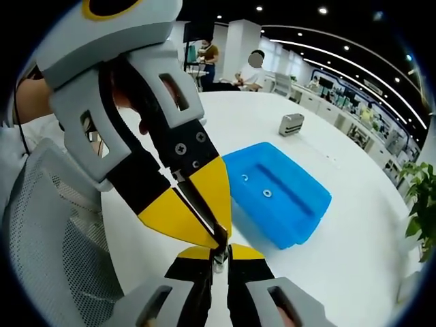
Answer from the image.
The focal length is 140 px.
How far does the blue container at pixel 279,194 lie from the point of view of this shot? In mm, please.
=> roughly 252 mm
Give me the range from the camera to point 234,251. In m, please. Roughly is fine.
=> roughly 0.09 m
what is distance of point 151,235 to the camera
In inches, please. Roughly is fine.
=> roughly 7 in
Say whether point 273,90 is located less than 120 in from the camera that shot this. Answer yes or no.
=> yes
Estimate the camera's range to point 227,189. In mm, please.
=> roughly 79 mm
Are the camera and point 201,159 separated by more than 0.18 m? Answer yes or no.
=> no
